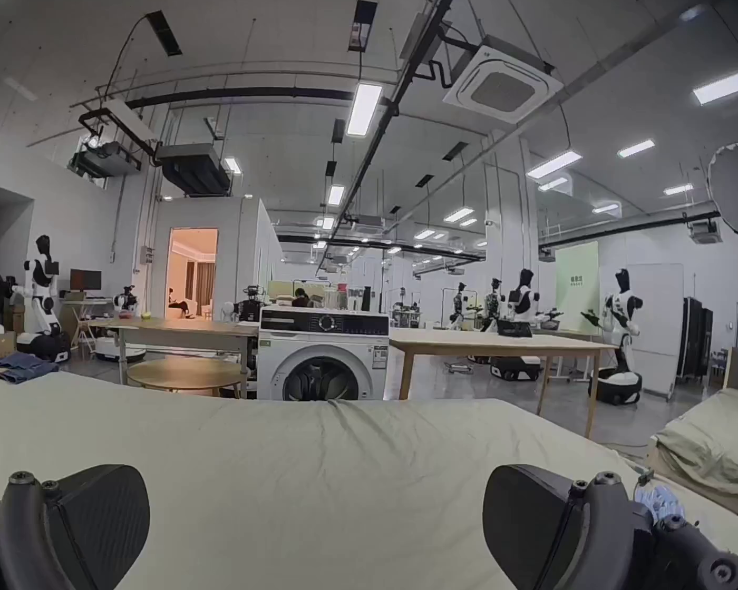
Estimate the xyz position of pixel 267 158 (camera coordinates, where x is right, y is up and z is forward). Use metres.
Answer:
(-2.845, 4.131, 7.998)

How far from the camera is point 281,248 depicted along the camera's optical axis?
8197mm

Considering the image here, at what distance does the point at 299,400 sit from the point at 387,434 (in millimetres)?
740

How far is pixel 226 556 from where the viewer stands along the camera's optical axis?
228mm

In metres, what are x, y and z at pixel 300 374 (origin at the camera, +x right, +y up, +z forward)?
(-0.303, -0.360, 1.292)

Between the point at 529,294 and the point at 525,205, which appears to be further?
the point at 525,205

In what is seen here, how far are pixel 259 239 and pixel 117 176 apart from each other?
351.9 cm

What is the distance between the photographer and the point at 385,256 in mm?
8377

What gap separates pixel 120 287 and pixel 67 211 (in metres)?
1.882

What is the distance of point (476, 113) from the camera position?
18.782 ft

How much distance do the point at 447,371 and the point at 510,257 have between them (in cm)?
338.3

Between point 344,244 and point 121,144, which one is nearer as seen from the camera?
point 121,144

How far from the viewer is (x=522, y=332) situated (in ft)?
6.679

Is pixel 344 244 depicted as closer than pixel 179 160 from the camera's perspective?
No

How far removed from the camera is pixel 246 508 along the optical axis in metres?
0.330

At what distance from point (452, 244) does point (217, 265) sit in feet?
21.756

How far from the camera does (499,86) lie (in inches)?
102.24

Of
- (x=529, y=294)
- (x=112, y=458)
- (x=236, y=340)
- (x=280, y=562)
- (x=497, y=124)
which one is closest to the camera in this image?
(x=280, y=562)

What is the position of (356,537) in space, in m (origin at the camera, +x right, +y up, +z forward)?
(-0.002, -0.315, 0.308)

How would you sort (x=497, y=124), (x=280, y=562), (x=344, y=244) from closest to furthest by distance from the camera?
(x=280, y=562) → (x=497, y=124) → (x=344, y=244)

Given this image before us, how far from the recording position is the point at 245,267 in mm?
5906

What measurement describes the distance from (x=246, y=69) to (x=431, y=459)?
516.2cm

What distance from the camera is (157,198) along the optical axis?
5.282 meters
